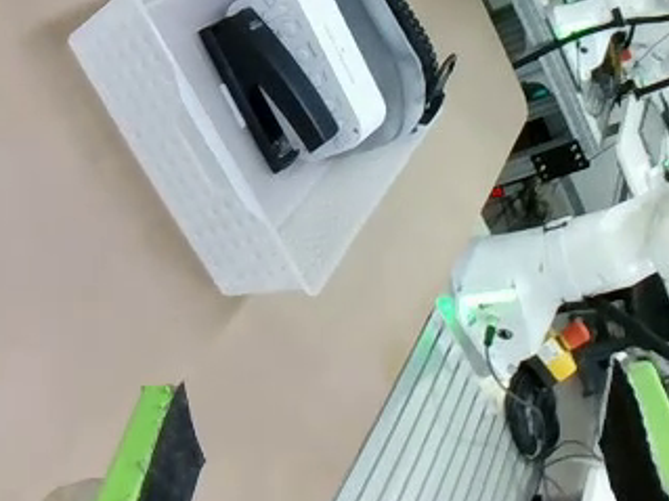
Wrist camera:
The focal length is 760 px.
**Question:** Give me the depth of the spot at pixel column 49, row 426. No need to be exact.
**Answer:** 0.37 m.

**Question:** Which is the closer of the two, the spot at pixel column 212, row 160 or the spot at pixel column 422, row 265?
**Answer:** The spot at pixel column 212, row 160.

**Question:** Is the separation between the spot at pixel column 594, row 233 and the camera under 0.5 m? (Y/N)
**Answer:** N.

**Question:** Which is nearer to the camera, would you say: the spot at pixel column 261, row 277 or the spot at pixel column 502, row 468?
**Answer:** The spot at pixel column 261, row 277.

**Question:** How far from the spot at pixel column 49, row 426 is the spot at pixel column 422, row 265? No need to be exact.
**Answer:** 0.43 m.

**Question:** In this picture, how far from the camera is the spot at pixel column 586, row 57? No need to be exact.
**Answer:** 2.04 m.

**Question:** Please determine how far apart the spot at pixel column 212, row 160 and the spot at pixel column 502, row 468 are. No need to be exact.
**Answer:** 0.82 m.

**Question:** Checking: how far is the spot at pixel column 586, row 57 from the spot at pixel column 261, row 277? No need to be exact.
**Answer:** 1.85 m.

